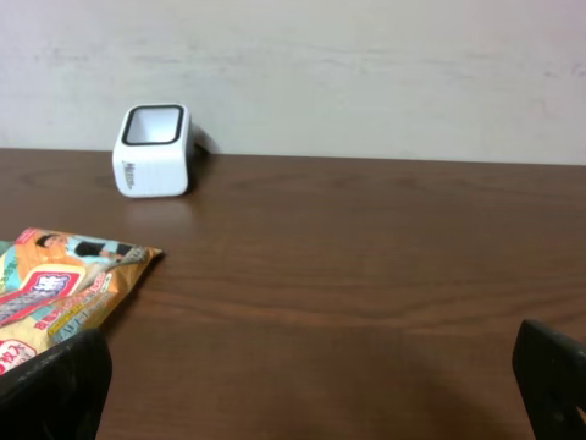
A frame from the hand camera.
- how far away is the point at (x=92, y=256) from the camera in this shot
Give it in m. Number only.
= 0.349
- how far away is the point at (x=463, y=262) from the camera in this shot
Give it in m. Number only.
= 0.377
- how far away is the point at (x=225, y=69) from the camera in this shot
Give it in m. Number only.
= 0.551
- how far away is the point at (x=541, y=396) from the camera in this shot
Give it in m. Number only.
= 0.084
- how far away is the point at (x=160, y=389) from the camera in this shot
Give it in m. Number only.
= 0.273
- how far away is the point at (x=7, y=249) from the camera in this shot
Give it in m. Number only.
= 0.356
